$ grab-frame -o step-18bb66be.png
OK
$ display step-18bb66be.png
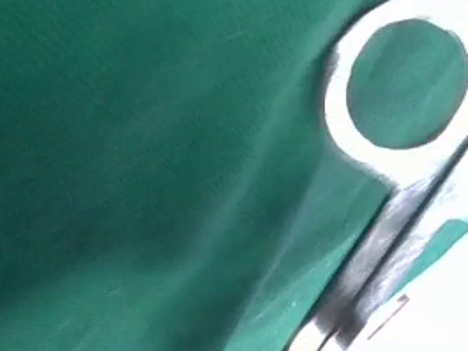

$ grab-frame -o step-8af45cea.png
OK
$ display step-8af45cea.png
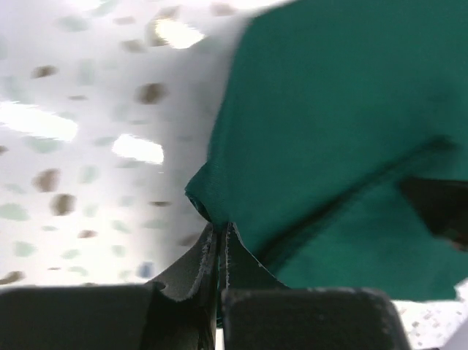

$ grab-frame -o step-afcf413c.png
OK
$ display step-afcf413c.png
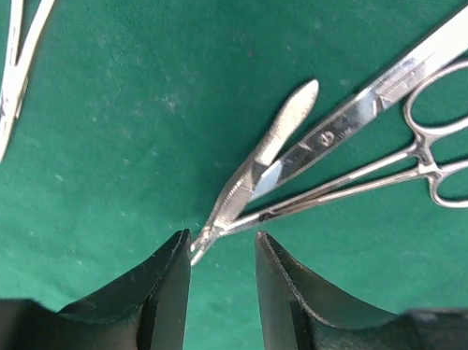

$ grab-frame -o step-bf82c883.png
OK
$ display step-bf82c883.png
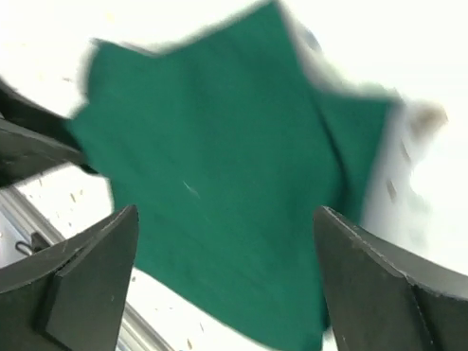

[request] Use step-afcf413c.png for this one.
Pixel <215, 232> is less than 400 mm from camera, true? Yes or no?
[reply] yes
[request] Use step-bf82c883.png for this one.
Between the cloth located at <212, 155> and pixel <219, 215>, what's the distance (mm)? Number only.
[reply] 46
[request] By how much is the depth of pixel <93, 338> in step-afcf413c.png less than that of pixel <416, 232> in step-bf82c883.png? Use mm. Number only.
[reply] 195
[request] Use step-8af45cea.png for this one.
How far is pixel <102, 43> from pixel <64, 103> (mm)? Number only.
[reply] 47
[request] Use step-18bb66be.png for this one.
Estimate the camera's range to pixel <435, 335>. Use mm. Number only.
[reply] 701
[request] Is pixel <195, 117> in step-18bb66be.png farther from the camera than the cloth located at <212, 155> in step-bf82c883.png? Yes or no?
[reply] no
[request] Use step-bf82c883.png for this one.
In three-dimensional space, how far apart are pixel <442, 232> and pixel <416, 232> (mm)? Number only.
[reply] 16
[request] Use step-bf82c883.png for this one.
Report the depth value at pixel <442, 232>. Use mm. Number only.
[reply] 228
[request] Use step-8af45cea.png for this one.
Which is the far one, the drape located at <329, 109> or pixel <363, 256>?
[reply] pixel <363, 256>
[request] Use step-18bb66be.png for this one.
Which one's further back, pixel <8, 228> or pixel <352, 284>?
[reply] pixel <352, 284>
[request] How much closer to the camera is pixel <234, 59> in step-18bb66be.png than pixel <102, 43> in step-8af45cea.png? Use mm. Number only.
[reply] 100
